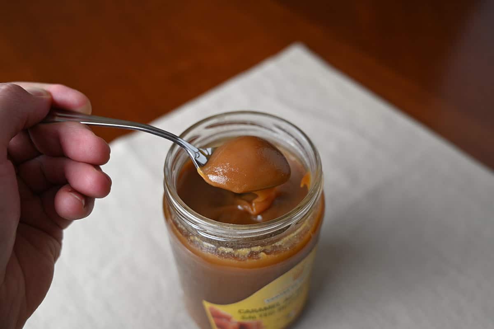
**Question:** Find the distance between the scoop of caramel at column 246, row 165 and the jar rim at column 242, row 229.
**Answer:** 3.2 cm

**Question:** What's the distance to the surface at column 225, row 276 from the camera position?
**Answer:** 36.0 cm

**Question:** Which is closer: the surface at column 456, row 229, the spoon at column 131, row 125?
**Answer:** the spoon at column 131, row 125

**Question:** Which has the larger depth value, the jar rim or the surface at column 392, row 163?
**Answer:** the surface at column 392, row 163

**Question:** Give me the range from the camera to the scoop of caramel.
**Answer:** 35.5 cm

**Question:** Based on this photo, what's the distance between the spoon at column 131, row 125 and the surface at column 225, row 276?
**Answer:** 8.6 cm

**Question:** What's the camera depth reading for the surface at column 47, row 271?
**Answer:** 38.1 cm

